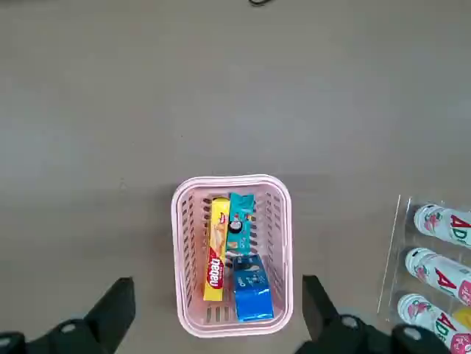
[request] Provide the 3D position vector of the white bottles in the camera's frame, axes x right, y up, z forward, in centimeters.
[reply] [38.7, -18.3, 53.7]
